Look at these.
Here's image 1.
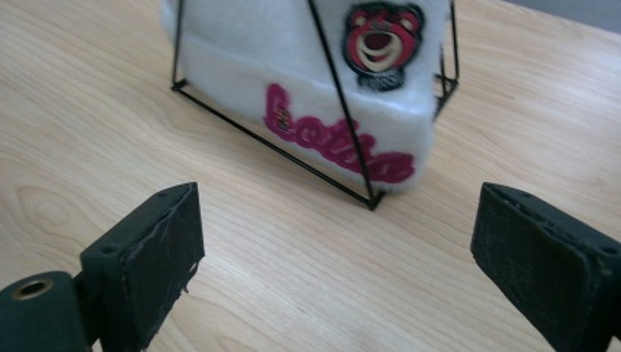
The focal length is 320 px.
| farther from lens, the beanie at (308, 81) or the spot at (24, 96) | the spot at (24, 96) |
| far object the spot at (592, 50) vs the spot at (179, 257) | the spot at (592, 50) |
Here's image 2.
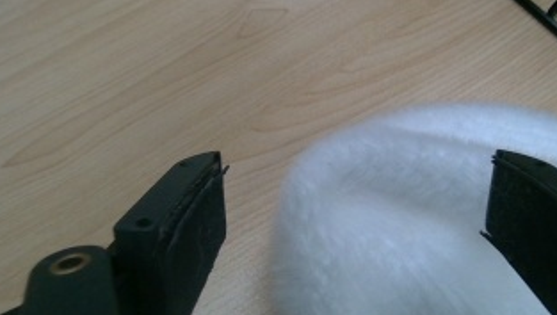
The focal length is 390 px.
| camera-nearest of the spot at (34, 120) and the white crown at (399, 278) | the white crown at (399, 278) |
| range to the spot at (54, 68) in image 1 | 27.4 cm |
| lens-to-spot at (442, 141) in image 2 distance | 17.3 cm |
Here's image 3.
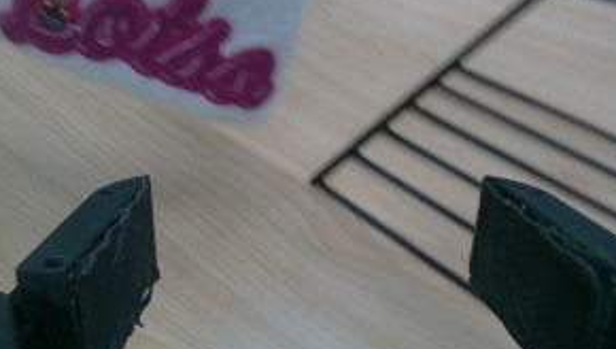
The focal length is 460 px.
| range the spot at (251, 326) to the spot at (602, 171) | 22.7 cm |
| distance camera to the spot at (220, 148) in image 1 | 23.0 cm |
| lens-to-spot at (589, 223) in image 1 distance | 20.7 cm |
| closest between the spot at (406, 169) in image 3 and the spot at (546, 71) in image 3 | the spot at (406, 169) in image 3 |
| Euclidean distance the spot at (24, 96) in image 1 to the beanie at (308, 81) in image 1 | 24.0 cm |
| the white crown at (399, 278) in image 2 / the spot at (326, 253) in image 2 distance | 3.1 cm |
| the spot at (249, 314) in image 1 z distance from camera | 16.6 cm |
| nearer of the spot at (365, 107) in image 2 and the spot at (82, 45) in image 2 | the spot at (365, 107) in image 2 |
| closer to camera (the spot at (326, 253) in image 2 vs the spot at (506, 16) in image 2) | the spot at (326, 253) in image 2 |
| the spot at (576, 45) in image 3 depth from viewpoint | 37.4 cm |
